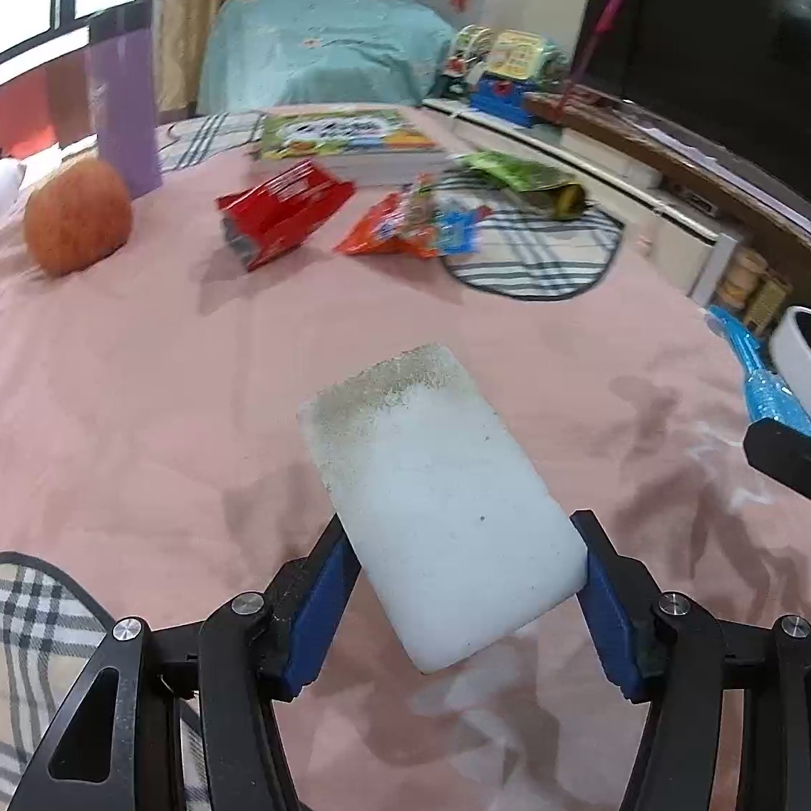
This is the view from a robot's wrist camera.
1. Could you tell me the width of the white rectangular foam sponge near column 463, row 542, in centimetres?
4.6 centimetres
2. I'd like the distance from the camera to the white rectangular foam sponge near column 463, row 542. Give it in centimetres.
9.4 centimetres
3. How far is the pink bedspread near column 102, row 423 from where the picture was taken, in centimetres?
15.0 centimetres
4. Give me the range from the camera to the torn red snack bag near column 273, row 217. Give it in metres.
0.209 metres
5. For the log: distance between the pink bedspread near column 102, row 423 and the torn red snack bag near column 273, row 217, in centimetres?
13.9 centimetres
